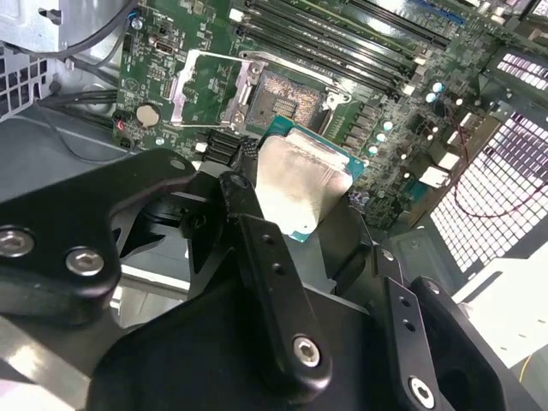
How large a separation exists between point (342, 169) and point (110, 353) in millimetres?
113

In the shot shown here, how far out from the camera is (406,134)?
315 mm

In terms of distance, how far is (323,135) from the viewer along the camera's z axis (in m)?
0.32

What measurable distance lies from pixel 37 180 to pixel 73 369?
254mm

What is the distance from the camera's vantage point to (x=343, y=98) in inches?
11.71

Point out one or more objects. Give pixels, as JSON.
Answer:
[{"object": "cpu cover", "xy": [181, 92]}]

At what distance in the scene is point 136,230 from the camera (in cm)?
10.0

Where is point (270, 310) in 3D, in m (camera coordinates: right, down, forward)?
(0.000, 0.021, 0.066)

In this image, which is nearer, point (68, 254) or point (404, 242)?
point (68, 254)

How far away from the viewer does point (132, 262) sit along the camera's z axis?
0.720 ft

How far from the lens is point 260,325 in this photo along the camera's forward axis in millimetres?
66

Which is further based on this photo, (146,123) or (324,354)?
(146,123)

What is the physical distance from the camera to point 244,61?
0.27 m

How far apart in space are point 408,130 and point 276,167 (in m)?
0.22

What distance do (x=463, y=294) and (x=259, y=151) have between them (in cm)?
20.0

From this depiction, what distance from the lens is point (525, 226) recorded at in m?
0.23

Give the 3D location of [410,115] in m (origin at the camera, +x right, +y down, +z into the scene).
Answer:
(0.125, -0.080, 0.305)

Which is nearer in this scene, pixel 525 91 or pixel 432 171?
pixel 525 91
